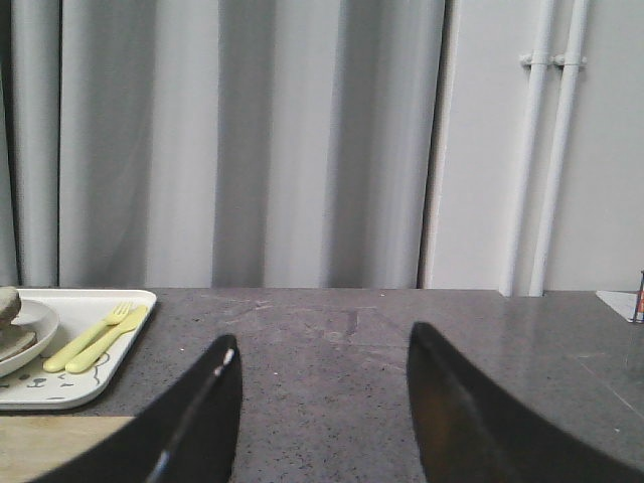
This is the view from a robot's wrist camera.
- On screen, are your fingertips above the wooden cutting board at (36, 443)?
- Yes.
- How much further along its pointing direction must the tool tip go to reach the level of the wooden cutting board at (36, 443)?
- 19.9 centimeters.
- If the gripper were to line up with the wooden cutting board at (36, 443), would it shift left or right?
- Left.
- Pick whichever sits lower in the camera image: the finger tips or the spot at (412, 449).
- The spot at (412, 449).
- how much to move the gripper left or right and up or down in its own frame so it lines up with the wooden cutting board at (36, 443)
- Left by 21.9 centimeters; down by 21.4 centimeters.
